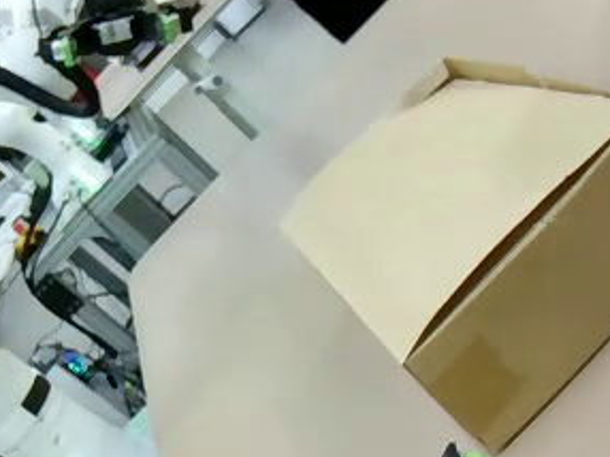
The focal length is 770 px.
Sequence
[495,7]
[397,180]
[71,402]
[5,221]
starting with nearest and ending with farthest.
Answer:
1. [397,180]
2. [495,7]
3. [71,402]
4. [5,221]

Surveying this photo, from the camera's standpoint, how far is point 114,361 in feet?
8.61

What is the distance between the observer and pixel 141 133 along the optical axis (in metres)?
2.46

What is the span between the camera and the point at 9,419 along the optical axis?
2.661 feet

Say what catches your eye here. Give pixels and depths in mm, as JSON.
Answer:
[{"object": "box", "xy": [504, 238], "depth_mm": 378}]

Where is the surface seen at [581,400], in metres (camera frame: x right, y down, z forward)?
(0.147, 0.089, 0.389)

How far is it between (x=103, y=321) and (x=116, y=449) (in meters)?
1.59

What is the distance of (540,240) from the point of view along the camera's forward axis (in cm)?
37.8

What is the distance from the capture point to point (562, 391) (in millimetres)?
406

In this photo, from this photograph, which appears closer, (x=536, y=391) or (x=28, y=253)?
(x=536, y=391)

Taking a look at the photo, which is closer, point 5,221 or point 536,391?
point 536,391

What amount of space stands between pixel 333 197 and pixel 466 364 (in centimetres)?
19.1

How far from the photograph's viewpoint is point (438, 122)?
1.705ft

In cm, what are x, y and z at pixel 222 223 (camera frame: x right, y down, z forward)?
(-9.9, -0.7, 94.3)

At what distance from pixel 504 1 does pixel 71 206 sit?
1731mm

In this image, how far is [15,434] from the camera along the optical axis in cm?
82.4

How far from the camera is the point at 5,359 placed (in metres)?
0.83

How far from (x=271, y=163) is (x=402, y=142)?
0.44m
